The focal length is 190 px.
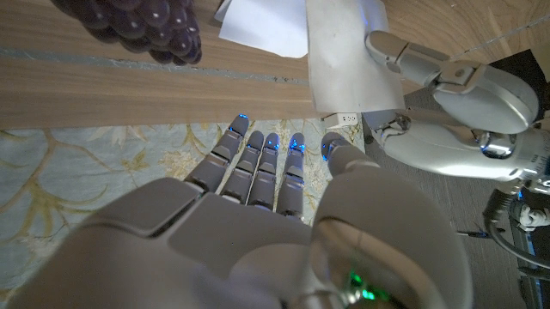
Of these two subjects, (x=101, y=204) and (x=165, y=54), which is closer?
(x=165, y=54)

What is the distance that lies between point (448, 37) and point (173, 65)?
43.0cm

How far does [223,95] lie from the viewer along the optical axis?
36.9 centimetres

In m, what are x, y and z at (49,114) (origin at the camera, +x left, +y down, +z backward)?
(0.368, -0.070, -0.309)

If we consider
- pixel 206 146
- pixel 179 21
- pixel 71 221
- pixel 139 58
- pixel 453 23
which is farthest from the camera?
pixel 206 146

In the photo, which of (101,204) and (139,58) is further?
(101,204)

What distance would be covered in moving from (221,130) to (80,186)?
308 millimetres

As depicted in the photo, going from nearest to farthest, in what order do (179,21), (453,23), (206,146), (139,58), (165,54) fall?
(179,21)
(165,54)
(139,58)
(453,23)
(206,146)

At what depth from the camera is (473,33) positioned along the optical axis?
32.0 cm

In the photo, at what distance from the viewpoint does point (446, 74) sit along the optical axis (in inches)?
5.44

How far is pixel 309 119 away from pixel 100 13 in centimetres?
69.8

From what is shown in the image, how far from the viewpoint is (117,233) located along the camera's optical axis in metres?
0.05

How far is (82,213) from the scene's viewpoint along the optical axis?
371 millimetres

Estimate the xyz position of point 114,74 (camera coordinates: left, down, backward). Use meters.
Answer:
(0.207, -0.102, -0.244)

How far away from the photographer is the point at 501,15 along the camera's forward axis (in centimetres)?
28.6

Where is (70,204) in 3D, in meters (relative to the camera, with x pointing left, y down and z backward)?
(0.392, 0.076, -0.362)

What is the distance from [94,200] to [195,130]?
0.24 metres

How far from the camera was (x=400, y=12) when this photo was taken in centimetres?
23.7

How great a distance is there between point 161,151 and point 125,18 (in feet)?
1.32

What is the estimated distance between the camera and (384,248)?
4.8 cm

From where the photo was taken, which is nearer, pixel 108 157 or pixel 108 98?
pixel 108 98

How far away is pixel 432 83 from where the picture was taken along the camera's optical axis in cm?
14.5
